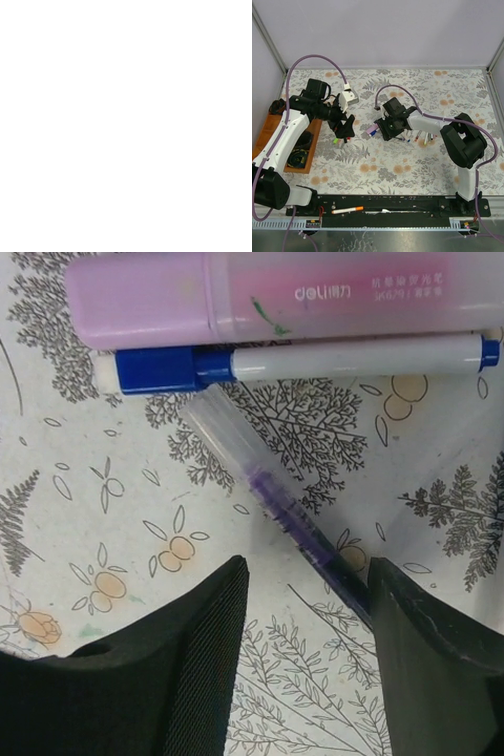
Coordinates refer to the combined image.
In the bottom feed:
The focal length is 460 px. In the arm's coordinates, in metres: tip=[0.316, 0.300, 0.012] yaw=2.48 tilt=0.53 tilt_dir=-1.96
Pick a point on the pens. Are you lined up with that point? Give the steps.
Pens: pixel (345, 357)
Where the gripper would land: (309, 563)
Gap right in the picture ≈ 0.012 m
Gap up in the picture ≈ 0.065 m
Picture right, in the arm's axes = (cos(yaw), sin(yaw)) = (cos(2.48), sin(2.48)) = (-0.789, 0.614)
Picture up, in the arm's axes = (-sin(yaw), cos(yaw)) = (-0.614, -0.789)
Move = gap right × picture right + gap up × picture up = 0.012 × (-0.789, 0.614) + 0.065 × (-0.614, -0.789) = (-0.049, -0.044) m
Goal = tip + move = (0.316, 0.300) + (-0.049, -0.044) = (0.267, 0.256) m
Length of the move = √((-0.049)² + (-0.044)²) = 0.066 m
Lined up (within 0.02 m)? 0.066 ≥ 0.02, so no
